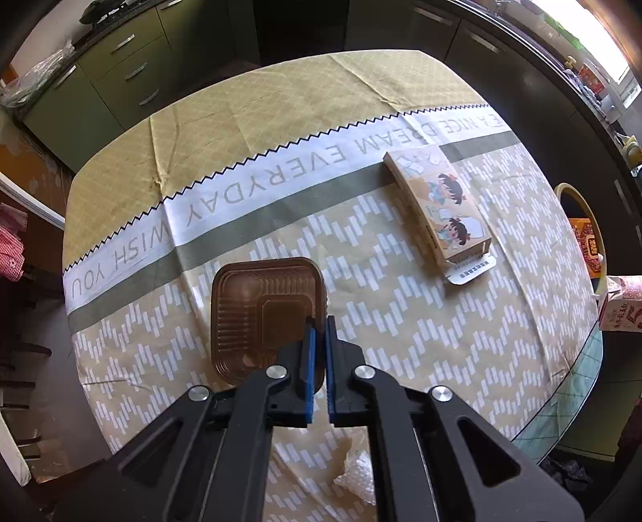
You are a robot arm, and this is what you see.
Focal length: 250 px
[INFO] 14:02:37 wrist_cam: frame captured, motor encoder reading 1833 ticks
Are the camera and the table at [401, 341] separated by more than 210 millimeters? Yes or no?
Answer:
no
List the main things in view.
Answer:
A table with a patterned cloth, a brown plastic tray, an illustrated box, a black gripper, and dark green kitchen cabinets are in view.
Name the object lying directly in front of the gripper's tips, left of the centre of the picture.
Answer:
An empty brown plastic tray
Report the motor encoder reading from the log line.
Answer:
1833 ticks
camera to pixel [242, 108] distance pls
Answer:
About 213 millimeters.
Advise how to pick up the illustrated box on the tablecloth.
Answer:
Grip its narrow sides gently to avoid crushing it
